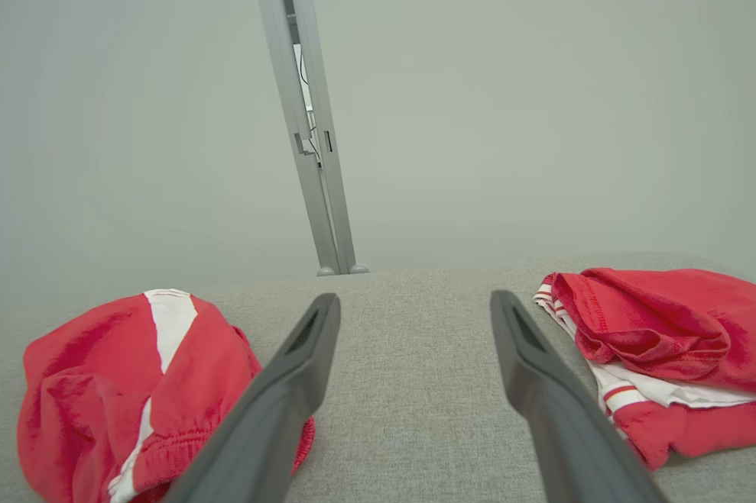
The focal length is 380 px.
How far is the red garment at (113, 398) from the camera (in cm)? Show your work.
Physical size: about 19.4 cm
Edge pixels: (40, 494), (192, 296)
Size in pixels = sqrt((192 - 40)^2 + (494 - 296)^2) = 250 px
Depth = focal length * physical size / size in pixels = 380 * 19.4 / 250 = 29.5 cm
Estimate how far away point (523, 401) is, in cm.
8.3
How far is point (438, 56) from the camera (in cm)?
59.5
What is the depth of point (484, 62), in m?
0.597
